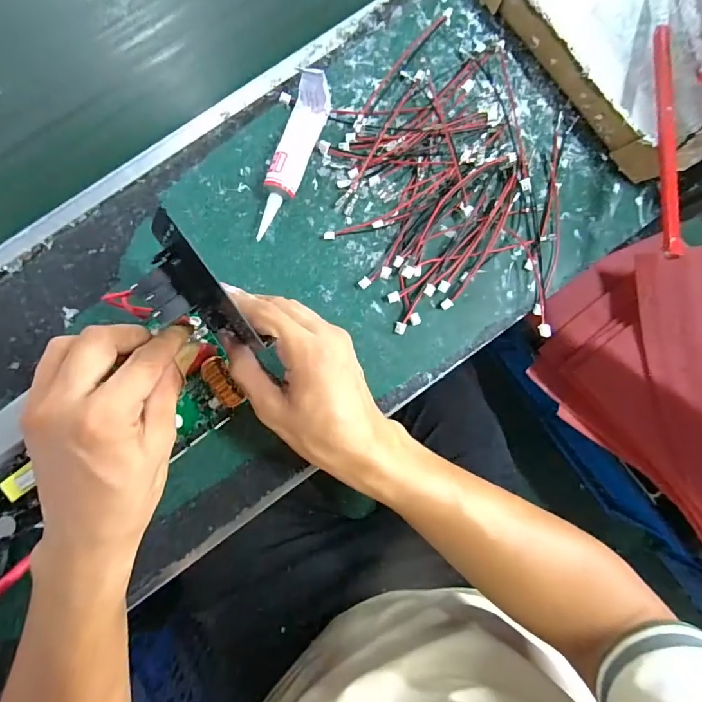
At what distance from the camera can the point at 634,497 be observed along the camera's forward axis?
0.901 m

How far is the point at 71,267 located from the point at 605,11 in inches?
19.37

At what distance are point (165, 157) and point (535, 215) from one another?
0.999 ft

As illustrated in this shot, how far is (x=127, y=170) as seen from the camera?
33.8cm

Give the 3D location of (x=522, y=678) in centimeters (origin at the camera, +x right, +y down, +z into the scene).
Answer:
(12.5, 23.9, 33.0)

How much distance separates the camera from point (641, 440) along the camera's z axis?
77.8 centimetres

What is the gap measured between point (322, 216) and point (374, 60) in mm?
141

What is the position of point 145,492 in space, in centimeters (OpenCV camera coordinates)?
(-11.2, 7.7, 23.7)

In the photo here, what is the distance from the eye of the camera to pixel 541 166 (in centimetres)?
35.8

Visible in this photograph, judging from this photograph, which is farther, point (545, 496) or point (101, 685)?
point (545, 496)

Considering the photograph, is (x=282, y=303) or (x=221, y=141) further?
(x=221, y=141)

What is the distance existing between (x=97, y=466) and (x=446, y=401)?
0.405 meters

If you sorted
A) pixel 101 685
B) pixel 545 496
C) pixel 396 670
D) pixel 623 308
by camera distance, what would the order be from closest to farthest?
pixel 101 685, pixel 396 670, pixel 623 308, pixel 545 496

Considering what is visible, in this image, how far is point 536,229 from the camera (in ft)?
1.150

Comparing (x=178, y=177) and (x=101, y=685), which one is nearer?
(x=101, y=685)

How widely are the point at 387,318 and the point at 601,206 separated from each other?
0.204 m

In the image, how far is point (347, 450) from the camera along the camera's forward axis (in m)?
0.264

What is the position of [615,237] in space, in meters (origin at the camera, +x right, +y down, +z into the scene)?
(0.219, -0.095, 0.360)

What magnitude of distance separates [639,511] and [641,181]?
0.814 m

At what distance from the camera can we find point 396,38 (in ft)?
1.156

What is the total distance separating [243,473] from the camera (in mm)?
339

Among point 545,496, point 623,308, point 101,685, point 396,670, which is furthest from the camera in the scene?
point 545,496

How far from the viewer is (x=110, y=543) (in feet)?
0.757
